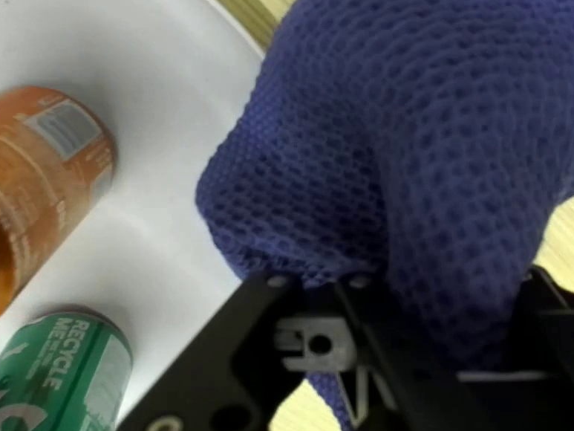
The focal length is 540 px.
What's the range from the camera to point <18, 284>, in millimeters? 157
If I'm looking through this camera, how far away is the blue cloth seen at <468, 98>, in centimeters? 11.3
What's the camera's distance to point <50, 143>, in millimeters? 187
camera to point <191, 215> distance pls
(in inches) 9.9
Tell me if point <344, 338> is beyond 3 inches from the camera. Yes.
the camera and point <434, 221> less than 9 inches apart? Yes.
